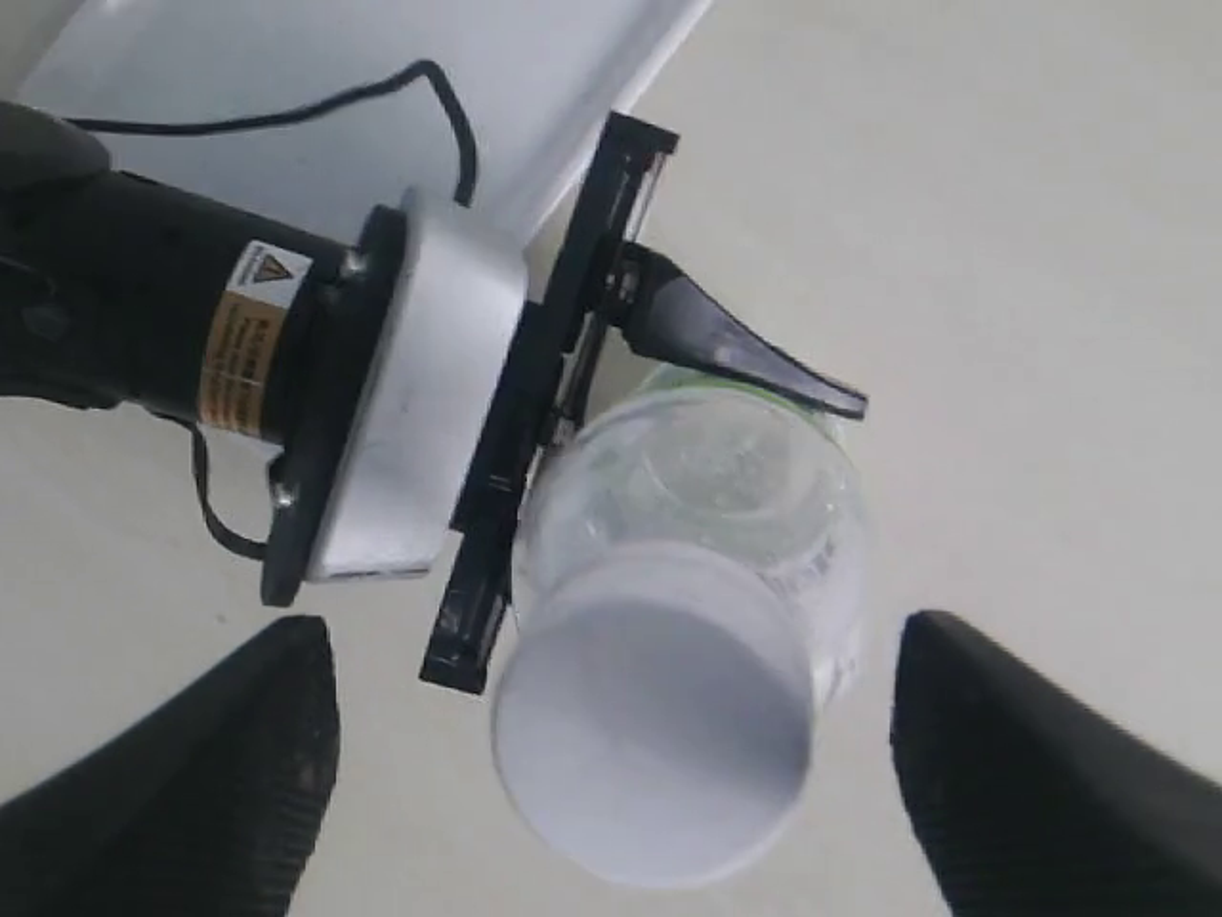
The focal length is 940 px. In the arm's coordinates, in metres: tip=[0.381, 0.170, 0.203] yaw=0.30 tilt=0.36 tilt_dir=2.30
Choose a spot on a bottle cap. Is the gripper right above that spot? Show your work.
Bottle cap: pixel (652, 736)
Where the gripper would land: (620, 685)
Offset right in the image ≈ 0.005 m
Offset up in the image ≈ -0.004 m
Image right, in the arm's axes = (cos(yaw), sin(yaw)) = (cos(0.30), sin(0.30)) = (0.955, 0.296)
Image up, in the arm's axes = (-sin(yaw), cos(yaw)) = (-0.296, 0.955)
Move = offset right * image right + offset up * image up = 0.005 * (0.955, 0.296) + (-0.004) * (-0.296, 0.955) = (0.006, -0.002) m
Target = tip + move = (0.381, 0.170) + (0.006, -0.002) = (0.387, 0.168) m
Distance to move = sqrt(0.006^2 + (-0.002)^2) = 0.006 m
Lined up (within 0.02 m)? 0.006 < 0.02, so yes
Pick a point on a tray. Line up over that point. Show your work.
Tray: pixel (382, 56)
Where the gripper would land: (620, 685)
Offset right in the image ≈ -0.123 m
Offset up in the image ≈ 0.163 m
Image right, in the arm's axes = (cos(yaw), sin(yaw)) = (cos(0.30), sin(0.30)) = (0.955, 0.296)
Image up, in the arm's axes = (-sin(yaw), cos(yaw)) = (-0.296, 0.955)
Move = offset right * image right + offset up * image up = -0.123 * (0.955, 0.296) + 0.163 * (-0.296, 0.955) = (-0.166, 0.119) m
Target = tip + move = (0.381, 0.170) + (-0.166, 0.119) = (0.215, 0.289) m
Distance to move = sqrt((-0.166)^2 + 0.119^2) = 0.204 m
Already lined up (within 0.02 m)? 0.204 >= 0.02, so no
